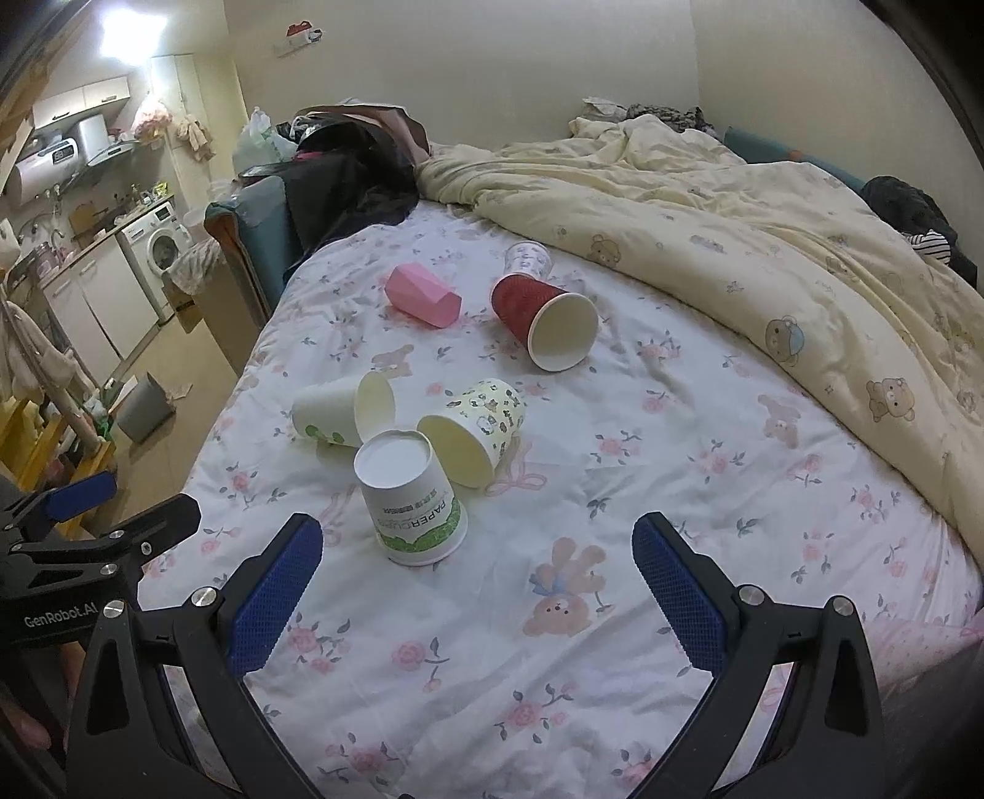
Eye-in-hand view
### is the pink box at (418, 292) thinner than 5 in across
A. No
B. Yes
B. Yes

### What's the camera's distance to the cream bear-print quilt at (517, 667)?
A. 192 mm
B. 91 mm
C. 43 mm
A. 192 mm

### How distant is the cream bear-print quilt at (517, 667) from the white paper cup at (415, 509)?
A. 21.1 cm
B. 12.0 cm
B. 12.0 cm

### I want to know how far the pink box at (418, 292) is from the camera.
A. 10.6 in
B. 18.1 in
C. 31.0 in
B. 18.1 in

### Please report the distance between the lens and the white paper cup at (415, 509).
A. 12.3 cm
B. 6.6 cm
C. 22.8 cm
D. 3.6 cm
C. 22.8 cm

